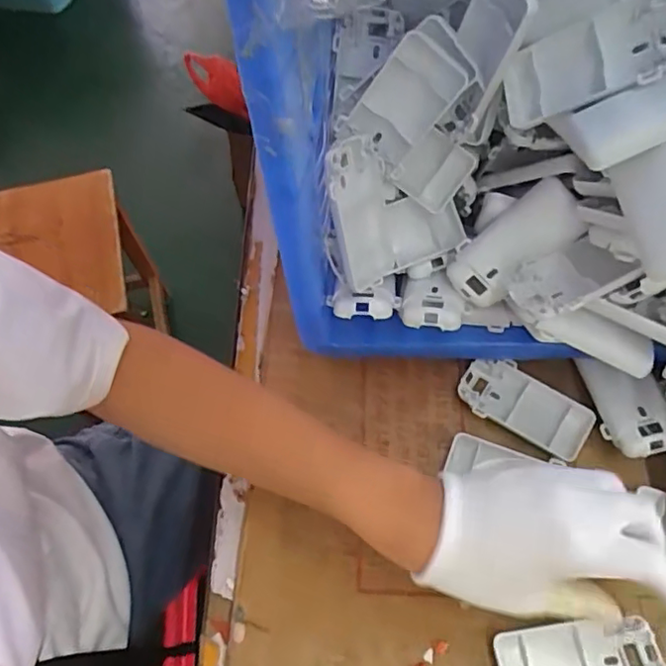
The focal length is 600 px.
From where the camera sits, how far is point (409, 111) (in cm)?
37.5

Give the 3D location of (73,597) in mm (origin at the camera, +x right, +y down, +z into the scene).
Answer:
(-194, 198, 448)

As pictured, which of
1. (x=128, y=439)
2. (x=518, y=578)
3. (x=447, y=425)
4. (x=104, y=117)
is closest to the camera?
(x=518, y=578)

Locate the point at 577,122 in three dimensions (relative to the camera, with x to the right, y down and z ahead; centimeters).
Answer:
(13.3, -11.4, 32.5)

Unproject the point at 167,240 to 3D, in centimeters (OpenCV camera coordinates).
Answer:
(-44.3, -24.6, 160.8)

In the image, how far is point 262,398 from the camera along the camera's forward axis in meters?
0.394

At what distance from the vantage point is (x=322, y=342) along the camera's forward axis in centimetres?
44.6

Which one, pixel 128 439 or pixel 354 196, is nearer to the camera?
pixel 354 196

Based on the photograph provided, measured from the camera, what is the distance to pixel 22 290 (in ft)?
1.129

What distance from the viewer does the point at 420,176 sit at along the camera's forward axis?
1.306ft

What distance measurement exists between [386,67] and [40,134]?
5.385 ft

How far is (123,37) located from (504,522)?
1916 millimetres

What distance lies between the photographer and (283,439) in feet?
1.235

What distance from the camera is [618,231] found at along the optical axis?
349 mm

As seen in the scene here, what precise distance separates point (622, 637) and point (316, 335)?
0.907 ft

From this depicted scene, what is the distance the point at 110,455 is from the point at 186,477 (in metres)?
0.086

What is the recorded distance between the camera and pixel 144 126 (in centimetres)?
162.9

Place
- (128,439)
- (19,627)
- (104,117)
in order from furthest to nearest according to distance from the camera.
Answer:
1. (104,117)
2. (128,439)
3. (19,627)

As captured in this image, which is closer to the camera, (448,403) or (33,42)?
(448,403)

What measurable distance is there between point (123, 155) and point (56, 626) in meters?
1.437

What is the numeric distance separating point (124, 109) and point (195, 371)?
4.967 feet

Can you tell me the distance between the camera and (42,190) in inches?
39.81

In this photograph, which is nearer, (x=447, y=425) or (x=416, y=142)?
(x=416, y=142)
